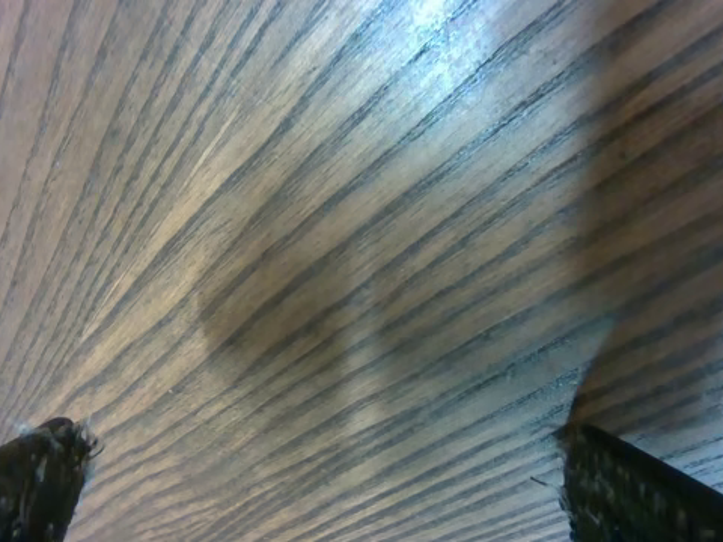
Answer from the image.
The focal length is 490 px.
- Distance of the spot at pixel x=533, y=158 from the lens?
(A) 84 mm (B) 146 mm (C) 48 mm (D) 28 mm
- A
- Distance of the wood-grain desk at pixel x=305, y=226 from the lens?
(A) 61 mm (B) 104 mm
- B
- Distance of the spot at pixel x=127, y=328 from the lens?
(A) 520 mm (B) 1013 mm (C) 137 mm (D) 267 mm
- C
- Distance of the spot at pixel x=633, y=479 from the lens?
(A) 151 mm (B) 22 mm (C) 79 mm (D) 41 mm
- C
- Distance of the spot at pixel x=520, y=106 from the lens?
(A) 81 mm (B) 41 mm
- A
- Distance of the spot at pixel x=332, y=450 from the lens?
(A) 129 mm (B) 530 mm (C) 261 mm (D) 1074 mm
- A
